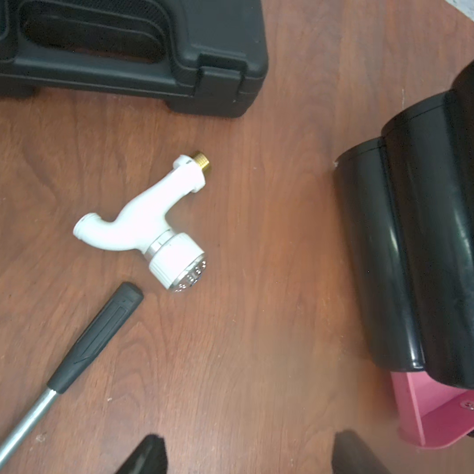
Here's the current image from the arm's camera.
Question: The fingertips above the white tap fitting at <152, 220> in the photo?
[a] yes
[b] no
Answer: [b]

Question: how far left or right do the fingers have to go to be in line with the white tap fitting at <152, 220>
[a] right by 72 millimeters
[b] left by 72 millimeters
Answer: [b]

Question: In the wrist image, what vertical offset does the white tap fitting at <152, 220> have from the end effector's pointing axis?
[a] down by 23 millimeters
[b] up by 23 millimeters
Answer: [b]

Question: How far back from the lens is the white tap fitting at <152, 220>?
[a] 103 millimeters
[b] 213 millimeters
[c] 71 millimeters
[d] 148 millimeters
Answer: [b]

